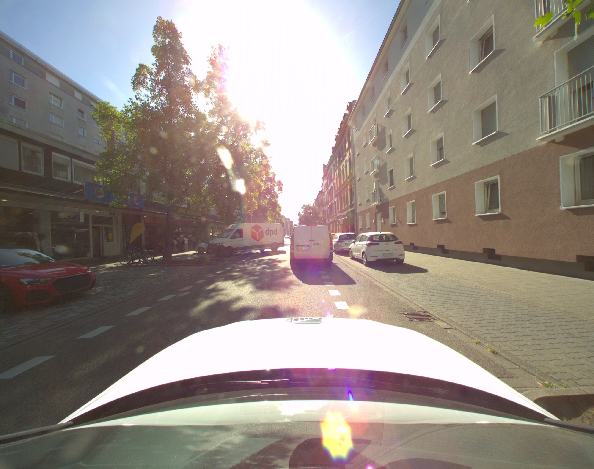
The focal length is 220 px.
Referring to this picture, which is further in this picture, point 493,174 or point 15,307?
point 493,174

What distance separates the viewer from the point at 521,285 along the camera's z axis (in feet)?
17.9

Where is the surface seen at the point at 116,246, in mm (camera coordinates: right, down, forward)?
(-14331, 1046, 17205)

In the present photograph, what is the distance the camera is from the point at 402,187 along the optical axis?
15139mm

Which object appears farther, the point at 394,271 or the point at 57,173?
the point at 57,173

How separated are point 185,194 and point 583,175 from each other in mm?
15763

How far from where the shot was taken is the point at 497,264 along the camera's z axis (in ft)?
27.0

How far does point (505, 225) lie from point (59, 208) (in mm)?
21889

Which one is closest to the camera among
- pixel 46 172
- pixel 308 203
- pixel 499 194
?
pixel 499 194

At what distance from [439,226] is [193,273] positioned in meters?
12.0

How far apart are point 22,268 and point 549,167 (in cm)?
1385

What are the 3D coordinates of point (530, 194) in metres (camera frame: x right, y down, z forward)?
(7.03, -1.18, 6.82)

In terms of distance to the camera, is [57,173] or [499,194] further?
[57,173]

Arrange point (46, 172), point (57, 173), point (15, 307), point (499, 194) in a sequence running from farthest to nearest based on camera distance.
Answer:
point (57, 173)
point (46, 172)
point (499, 194)
point (15, 307)

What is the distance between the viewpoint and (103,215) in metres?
16.1

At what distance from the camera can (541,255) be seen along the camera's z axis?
6.54 m

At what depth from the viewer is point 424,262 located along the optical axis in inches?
383

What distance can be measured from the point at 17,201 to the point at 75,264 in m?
9.37

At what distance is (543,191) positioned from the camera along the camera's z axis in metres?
6.43

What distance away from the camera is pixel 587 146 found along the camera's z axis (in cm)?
544

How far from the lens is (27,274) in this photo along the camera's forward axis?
199 inches

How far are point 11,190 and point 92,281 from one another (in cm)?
772

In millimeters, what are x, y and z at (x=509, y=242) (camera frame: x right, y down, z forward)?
(7055, 325, 7525)
